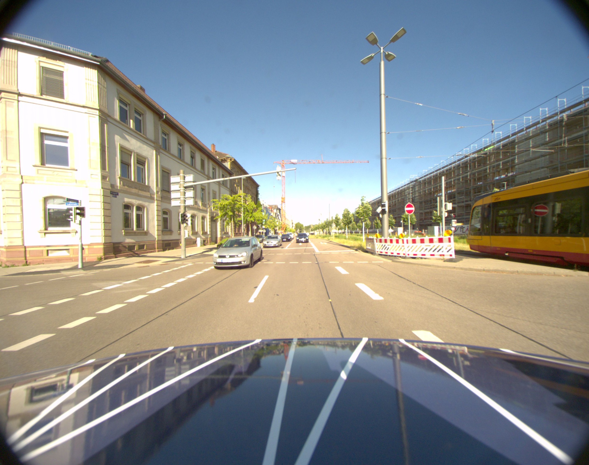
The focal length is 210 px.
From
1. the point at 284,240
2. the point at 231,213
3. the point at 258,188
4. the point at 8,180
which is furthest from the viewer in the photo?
the point at 258,188

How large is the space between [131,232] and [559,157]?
6296 centimetres

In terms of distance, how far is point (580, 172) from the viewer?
6.92 m

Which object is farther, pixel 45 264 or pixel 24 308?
pixel 45 264

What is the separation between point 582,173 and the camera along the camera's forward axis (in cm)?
685

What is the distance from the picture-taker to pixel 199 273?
9.29 m

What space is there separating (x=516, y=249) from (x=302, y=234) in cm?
2630

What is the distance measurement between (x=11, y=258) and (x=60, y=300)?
394 inches

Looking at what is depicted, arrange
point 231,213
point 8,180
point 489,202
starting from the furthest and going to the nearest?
point 231,213 → point 8,180 → point 489,202

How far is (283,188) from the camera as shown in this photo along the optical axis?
70.4 meters

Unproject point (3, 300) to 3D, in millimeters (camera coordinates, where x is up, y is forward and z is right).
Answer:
(-1857, 5831, -8225)

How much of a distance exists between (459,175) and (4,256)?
2976 inches

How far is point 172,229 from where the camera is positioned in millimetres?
19907

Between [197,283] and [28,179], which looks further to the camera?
[28,179]

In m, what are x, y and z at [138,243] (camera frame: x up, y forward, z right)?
(-0.63, 15.59, -11.84)

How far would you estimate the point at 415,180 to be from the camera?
76.7 metres

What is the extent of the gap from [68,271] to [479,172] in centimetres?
7160

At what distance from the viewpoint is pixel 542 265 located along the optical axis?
26.7 feet

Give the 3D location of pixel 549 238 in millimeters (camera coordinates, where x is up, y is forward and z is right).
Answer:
(-154, 7509, 9206)

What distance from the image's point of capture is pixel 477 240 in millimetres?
10719

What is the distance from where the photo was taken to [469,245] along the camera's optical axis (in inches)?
450

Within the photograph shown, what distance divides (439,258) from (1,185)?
22.6 m

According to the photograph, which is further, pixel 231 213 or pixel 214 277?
pixel 231 213
